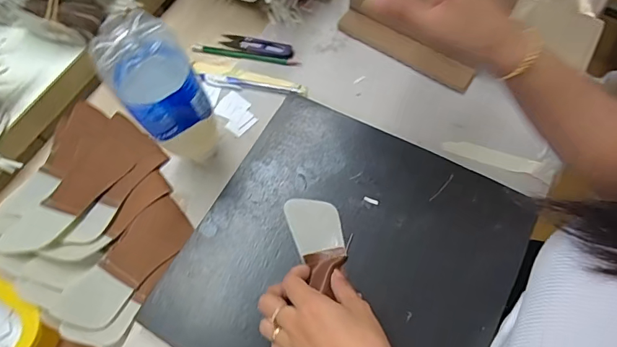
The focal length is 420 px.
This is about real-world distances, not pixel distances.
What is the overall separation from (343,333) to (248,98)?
12.17 inches

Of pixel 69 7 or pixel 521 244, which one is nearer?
pixel 521 244

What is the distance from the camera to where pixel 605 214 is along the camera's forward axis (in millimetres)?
259

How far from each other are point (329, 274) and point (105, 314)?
22.5 cm

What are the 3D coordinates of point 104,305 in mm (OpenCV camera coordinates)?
(-203, 132, 421)

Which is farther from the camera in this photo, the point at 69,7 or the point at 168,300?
the point at 69,7

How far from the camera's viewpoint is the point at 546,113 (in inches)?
14.67

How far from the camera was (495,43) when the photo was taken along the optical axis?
1.110ft

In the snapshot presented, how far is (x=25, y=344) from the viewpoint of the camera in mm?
397

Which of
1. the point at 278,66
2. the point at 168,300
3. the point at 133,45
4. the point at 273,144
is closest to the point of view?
the point at 133,45

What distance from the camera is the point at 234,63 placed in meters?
0.549

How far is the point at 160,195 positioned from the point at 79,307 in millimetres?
137

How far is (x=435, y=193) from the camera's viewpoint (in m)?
0.452

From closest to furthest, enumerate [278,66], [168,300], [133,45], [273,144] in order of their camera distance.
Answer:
[133,45], [168,300], [273,144], [278,66]

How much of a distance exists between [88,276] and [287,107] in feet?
0.914

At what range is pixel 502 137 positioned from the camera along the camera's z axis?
490 millimetres

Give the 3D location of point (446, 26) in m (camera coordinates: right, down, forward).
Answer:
(0.110, -0.118, 0.338)

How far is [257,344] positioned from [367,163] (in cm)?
21.6

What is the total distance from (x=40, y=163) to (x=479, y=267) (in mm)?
502

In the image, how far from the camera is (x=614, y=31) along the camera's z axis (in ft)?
4.153

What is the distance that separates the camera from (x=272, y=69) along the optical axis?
542mm

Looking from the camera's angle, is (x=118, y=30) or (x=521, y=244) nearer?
(x=118, y=30)

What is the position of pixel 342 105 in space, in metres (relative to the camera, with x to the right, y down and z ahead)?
(0.041, -0.083, 0.516)
